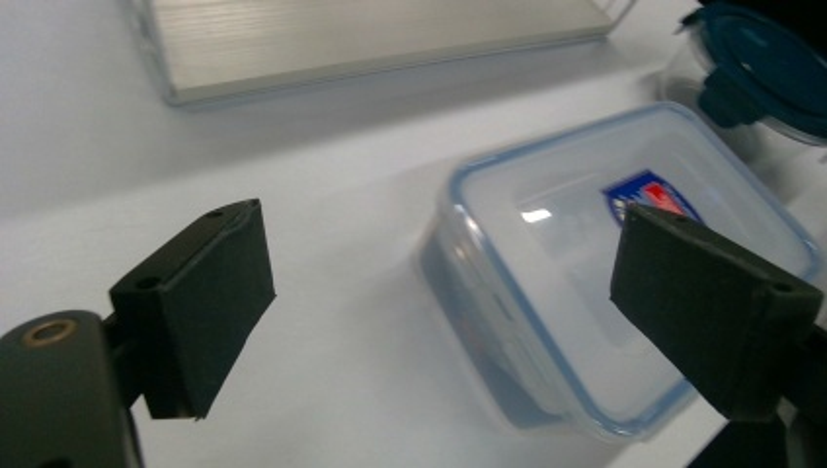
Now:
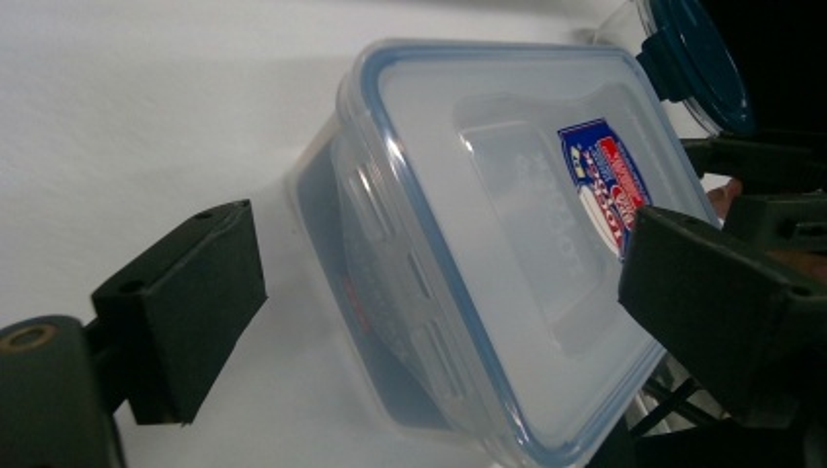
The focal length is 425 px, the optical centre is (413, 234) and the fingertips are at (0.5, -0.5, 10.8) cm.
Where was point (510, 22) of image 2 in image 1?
[572, 91]
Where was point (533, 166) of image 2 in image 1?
[580, 222]
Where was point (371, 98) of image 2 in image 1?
[456, 200]
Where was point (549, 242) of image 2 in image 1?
[601, 274]
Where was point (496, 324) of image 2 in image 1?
[562, 334]
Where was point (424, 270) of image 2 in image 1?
[506, 303]
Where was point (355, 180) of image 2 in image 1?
[454, 253]
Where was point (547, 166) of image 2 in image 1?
[592, 220]
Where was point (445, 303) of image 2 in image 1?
[522, 322]
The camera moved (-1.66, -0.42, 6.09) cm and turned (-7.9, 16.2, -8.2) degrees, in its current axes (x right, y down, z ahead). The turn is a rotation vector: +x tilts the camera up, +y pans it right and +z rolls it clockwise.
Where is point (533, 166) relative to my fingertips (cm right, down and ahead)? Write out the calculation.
Same point in image 1: (580, 222)
Lens distortion: small
Corrected for the turn = (580, 222) rotated by (7.9, -16.2, 8.2) degrees = (457, 180)
Disparity in x = 457 - 533 = -76 px
Pixels from centre = 457 - 413 = 44 px
Depth = (focal length × move right - pixels from centre × move ahead) / disparity = (425 × (-1.66) - 44 × 6.09) / (-76) = (-705.5 - 267.96) / (-76) = -973.46 / (-76) = 12.8 cm
Right of the camera = (x - centre x) × depth / focal length = (533 - 413) × 12.8 / 425 = 3.6 cm
Down from the camera = (y - centre y) × depth / focal length = (166 - 234) × 12.8 / 425 = -2.0 cm
Offset = (right, down, depth) - fingertips = (3.6, -2.0, 12.8) - (0.5, -0.5, 10.8) = (3.1, -1.5, 2.0) cm
Is that point where the fingertips would close? no
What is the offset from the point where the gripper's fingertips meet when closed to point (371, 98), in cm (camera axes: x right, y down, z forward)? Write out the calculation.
Same point in image 1: (456, 200)
Lens distortion: small
Corrected for the turn = (456, 200) rotated by (7.9, -16.2, 8.2) degrees = (344, 137)
Disparity in y = 137 - 98 = 39 px
Pixels from centre = 137 - 234 = -97 px
Depth = (focal length × move down - pixels from centre × move ahead) / disparity = (425 × (-0.42) - (-97) × 6.09) / 39 = (-178.5 - (-590.73)) / 39 = 412.23 / 39 = 10.6 cm
Right of the camera = (x - centre x) × depth / focal length = (371 - 413) × 10.6 / 425 = -1.0 cm
Down from the camera = (y - centre y) × depth / focal length = (98 - 234) × 10.6 / 425 = -3.4 cm
Offset = (right, down, depth) - fingertips = (-1.0, -3.4, 10.6) - (0.5, -0.5, 10.8) = (-1.5, -2.9, -0.2) cm
Is that point where the fingertips would close? no
